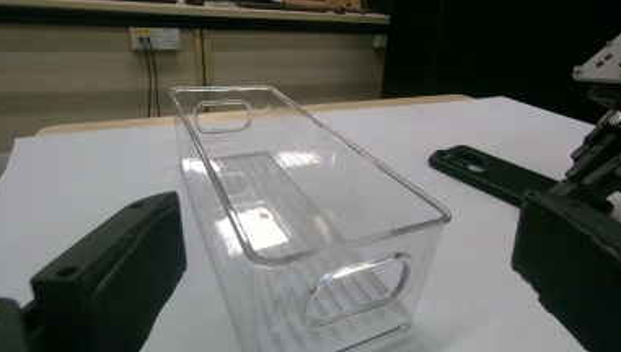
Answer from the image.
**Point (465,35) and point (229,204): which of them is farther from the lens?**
point (465,35)

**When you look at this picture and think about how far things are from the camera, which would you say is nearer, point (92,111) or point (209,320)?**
point (209,320)

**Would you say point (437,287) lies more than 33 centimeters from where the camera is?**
no

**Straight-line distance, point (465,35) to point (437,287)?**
163.3 centimeters

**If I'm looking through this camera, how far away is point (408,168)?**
38.1 centimeters

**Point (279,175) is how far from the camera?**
34.0 centimeters

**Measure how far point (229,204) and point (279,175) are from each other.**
19.2 centimeters

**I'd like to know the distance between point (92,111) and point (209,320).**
141.4 centimeters

